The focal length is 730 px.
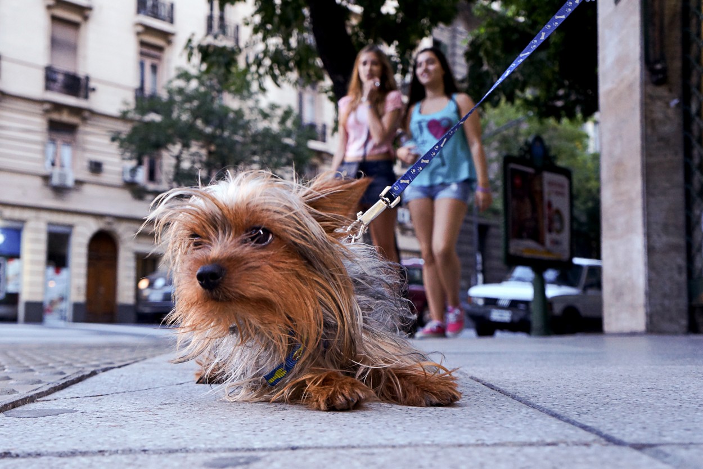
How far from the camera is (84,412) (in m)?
2.28

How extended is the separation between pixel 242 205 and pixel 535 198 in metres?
7.34

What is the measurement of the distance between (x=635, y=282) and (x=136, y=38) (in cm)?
2321

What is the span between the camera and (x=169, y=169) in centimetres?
2630

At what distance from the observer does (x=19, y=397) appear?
2.56m

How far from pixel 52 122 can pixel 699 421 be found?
2526 centimetres

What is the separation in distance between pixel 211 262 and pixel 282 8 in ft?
28.3

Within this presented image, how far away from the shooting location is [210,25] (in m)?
23.0

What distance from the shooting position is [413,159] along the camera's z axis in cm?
565

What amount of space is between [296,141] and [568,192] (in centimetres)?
1666

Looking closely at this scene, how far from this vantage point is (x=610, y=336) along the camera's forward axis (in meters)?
6.78

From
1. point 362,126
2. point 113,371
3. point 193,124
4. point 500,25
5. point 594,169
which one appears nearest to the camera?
point 113,371

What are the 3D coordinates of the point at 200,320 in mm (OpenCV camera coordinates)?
(-505, 288, 2447)

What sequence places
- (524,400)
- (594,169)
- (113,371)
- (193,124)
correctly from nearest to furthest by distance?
(524,400), (113,371), (193,124), (594,169)

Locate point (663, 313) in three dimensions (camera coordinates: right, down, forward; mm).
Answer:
(2866, 724, 6723)

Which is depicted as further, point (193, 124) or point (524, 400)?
point (193, 124)

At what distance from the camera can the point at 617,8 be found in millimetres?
7324

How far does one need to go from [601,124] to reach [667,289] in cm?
187

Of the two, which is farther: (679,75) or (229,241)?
(679,75)

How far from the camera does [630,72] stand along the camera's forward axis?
23.2ft

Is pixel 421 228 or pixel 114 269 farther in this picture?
pixel 114 269

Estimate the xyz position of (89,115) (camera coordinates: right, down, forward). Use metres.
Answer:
(-8.94, -4.05, 24.94)

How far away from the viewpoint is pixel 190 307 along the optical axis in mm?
2436
